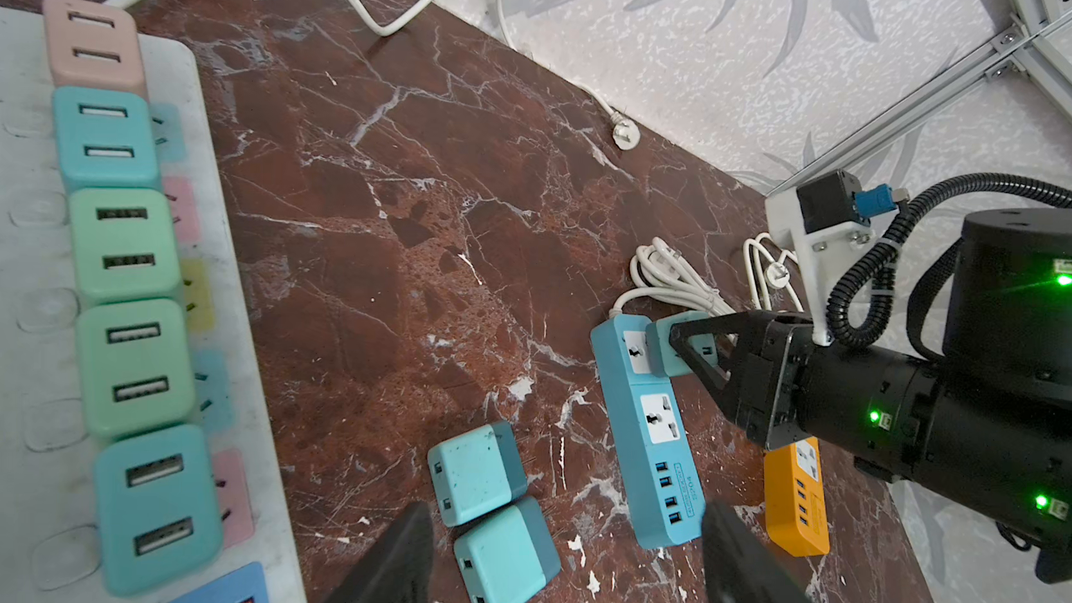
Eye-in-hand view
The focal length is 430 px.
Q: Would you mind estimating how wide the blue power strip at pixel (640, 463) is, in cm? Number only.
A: 5.4
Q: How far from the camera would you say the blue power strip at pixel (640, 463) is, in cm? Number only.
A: 31.2
